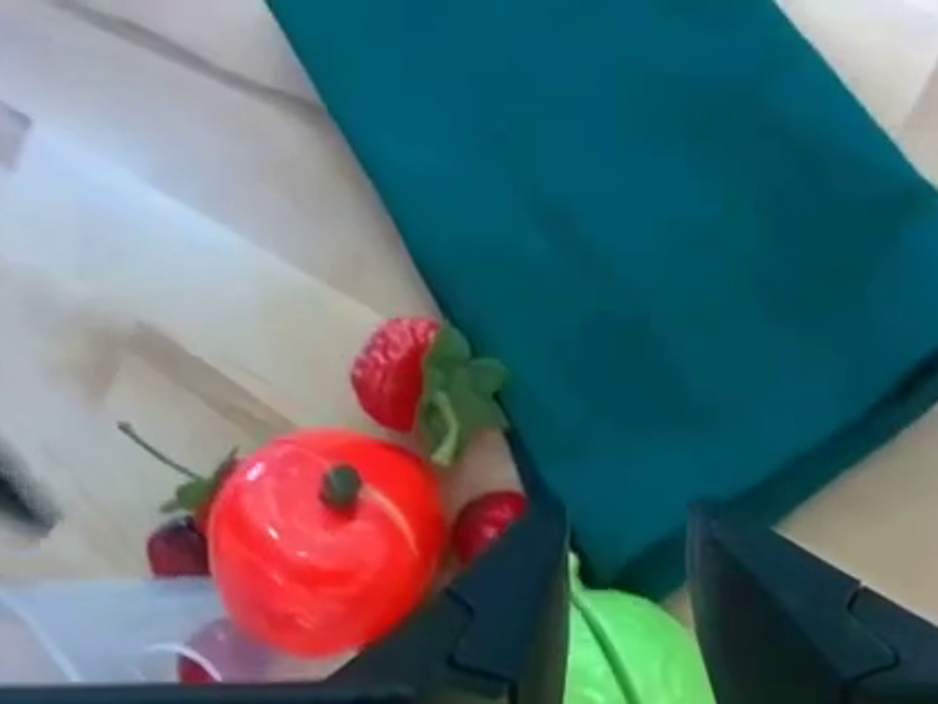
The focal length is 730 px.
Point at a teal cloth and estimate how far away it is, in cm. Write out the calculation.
Location: (685, 243)
Endpoints: (444, 310), (843, 85)
Size in the image = √((843 − 444)² + (310 − 85)²) = 458 px
Physical size ≈ 11.5 cm
Depth = focal length × physical size ÷ size in the image = 730 × 11.5 ÷ 458 = 18.3 cm
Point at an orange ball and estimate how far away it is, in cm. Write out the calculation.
Location: (326, 505)
Endpoints: (212, 557), (445, 524)
Size in the image = √((445 − 212)² + (557 − 524)²) = 235 px
Physical size ≈ 5.6 cm
Depth = focal length × physical size ÷ size in the image = 730 × 5.6 ÷ 235 = 17.4 cm
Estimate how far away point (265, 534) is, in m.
0.170
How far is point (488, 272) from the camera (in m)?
0.199
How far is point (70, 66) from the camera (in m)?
0.284
